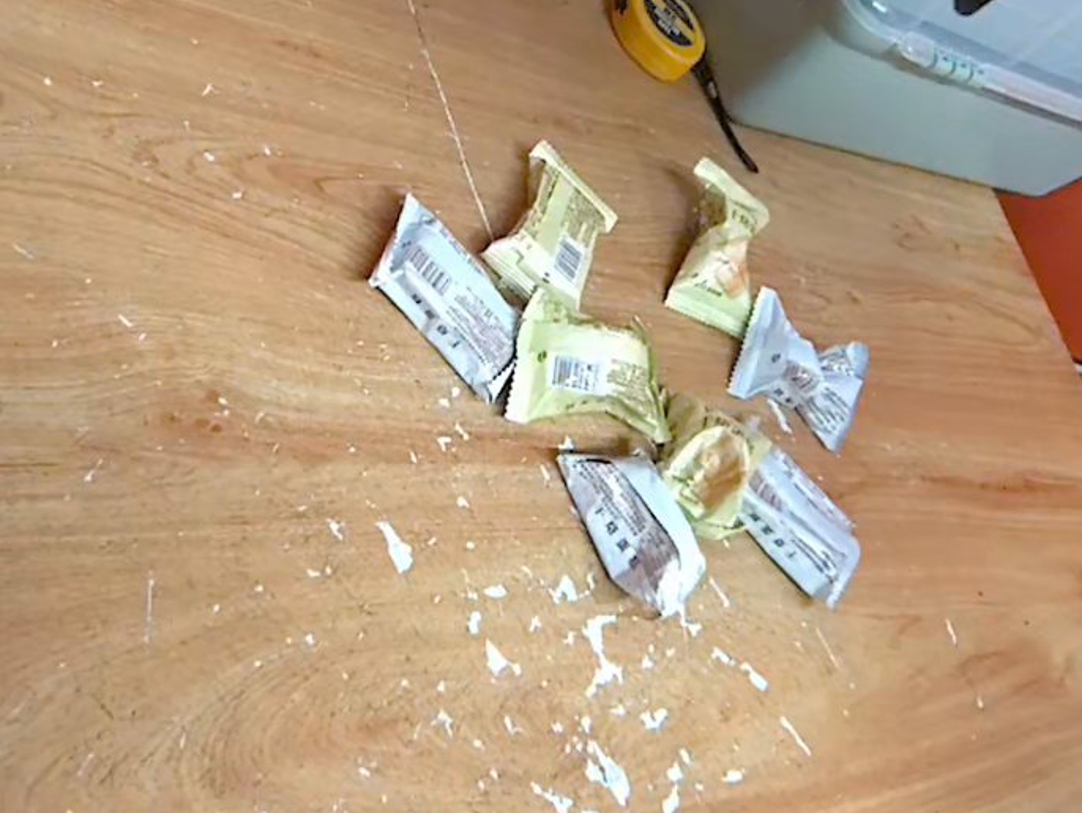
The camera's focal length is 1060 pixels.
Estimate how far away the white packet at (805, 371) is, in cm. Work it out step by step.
Real size ≈ 6.7 cm
Edge pixels: (745, 338), (857, 399)
Size in the image = √((857 - 745)² + (399 - 338)²) = 128 px
Depth = focal length × real size / size in the image = 1060 × 6.7 / 128 = 55.5 cm
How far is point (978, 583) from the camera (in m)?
0.578
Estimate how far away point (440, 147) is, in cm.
49.2
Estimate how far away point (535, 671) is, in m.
0.387
